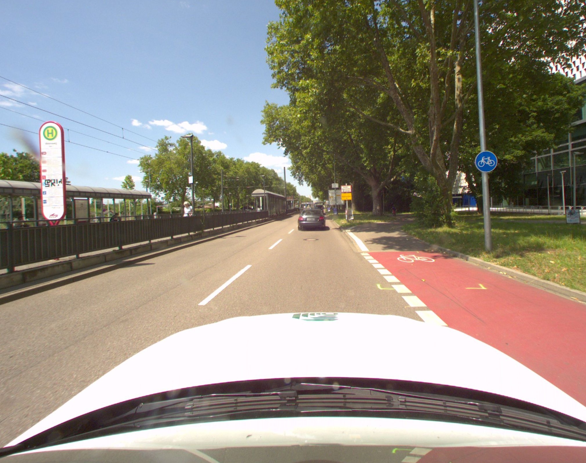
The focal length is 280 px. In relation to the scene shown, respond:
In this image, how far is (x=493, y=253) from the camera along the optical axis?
23.6ft

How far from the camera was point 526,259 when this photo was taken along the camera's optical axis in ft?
20.3

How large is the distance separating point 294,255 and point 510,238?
720 centimetres

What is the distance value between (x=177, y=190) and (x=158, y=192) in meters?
7.20

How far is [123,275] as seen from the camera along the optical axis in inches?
271

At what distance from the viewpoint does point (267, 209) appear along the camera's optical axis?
3154 centimetres

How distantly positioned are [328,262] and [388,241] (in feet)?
15.5

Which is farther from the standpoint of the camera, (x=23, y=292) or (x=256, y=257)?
(x=256, y=257)

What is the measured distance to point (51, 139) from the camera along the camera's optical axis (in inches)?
265

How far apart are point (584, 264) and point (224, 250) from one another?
9.75 m

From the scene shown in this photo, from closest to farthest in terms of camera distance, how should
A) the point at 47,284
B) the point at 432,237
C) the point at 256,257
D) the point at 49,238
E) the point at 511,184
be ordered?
1. the point at 47,284
2. the point at 49,238
3. the point at 256,257
4. the point at 432,237
5. the point at 511,184

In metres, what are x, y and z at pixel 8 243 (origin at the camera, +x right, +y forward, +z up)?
(-5.31, 5.69, -0.19)

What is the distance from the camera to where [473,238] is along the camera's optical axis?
9750 millimetres

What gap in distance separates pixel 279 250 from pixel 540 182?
44780 mm

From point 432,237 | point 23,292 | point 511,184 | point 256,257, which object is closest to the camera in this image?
point 23,292

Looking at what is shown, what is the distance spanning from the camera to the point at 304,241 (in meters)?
12.8

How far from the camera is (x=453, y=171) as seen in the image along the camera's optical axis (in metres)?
14.6

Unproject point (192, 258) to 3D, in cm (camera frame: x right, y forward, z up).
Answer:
(-305, 894, -77)

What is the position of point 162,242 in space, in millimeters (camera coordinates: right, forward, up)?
(-4636, 10481, -365)

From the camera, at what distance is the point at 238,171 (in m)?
79.8

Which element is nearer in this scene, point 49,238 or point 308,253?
point 49,238

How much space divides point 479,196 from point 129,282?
38.7m

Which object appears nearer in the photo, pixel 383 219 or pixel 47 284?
pixel 47 284
